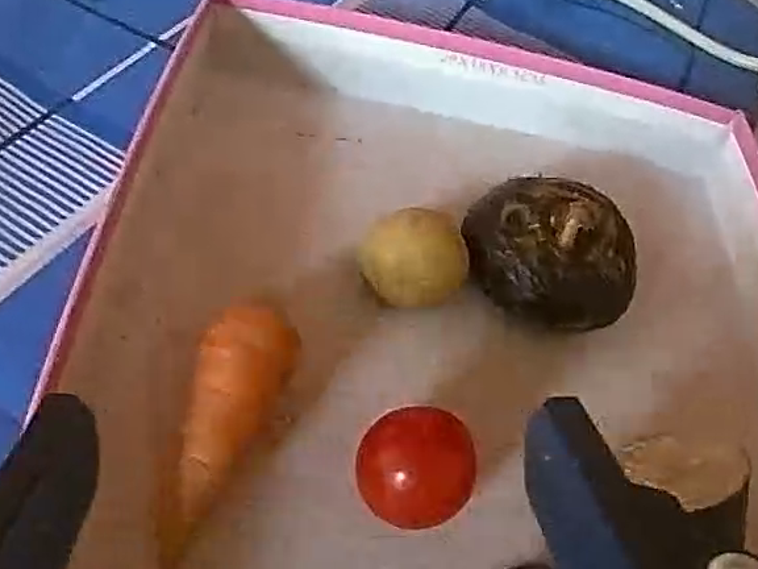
| the carrot at pixel x=252, y=347 / the red tomato at pixel x=413, y=455 distance | 4.3cm. |
| the red tomato at pixel x=413, y=455 measured width | 2.4cm. |
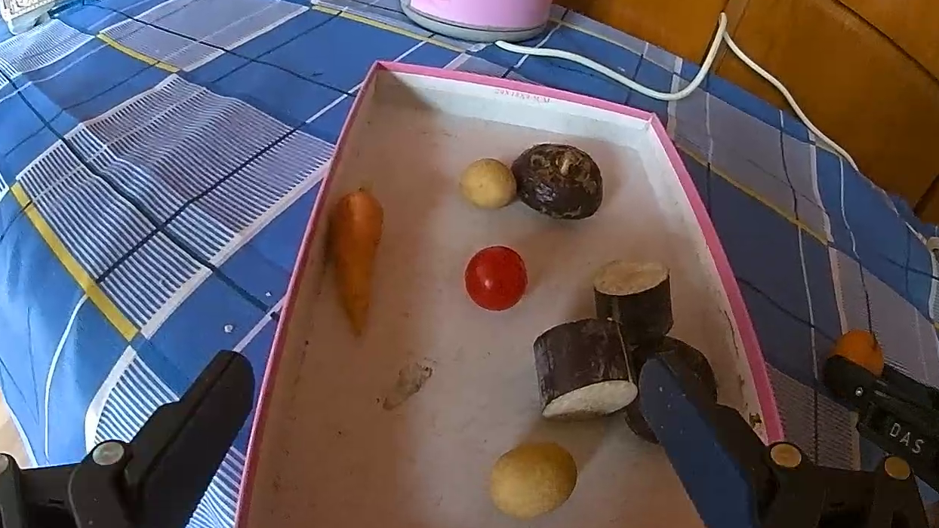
| the carrot at pixel x=355, y=231 / the red tomato at pixel x=497, y=278 distance | 6.0cm. |
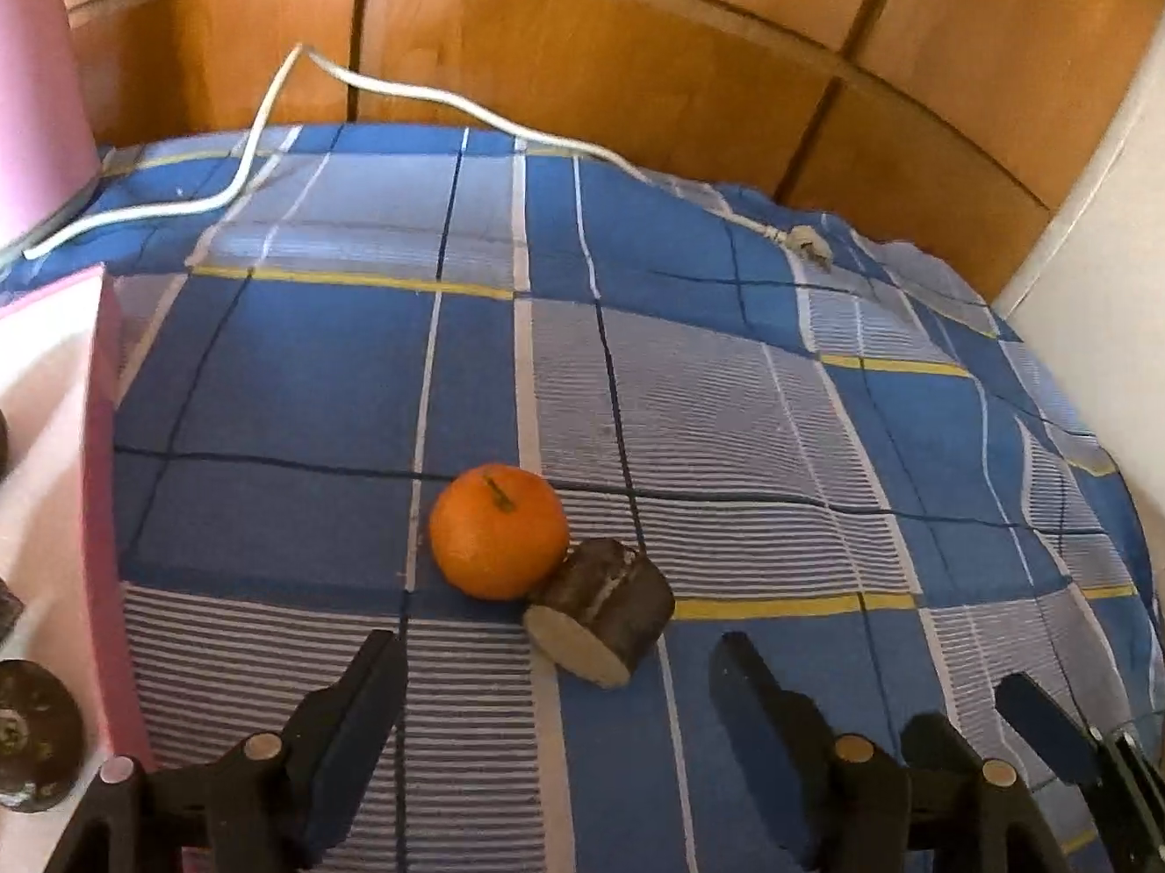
| the orange at pixel x=500, y=521 / the blue checked cloth at pixel x=847, y=466 distance | 18.6cm. |
